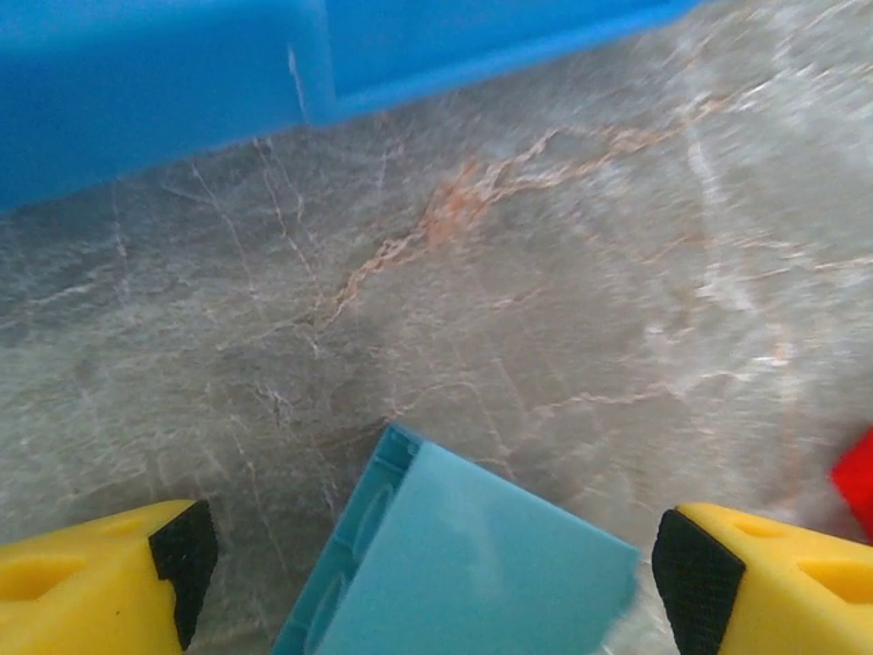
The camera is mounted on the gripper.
Prompt: How far forward must the end effector still travel before its fingertips draw level with the small red lego, in centimeters?
Response: Roughly 2.9 centimetres.

Prompt: Is the small red lego right of the gripper or left of it?
Response: Right.

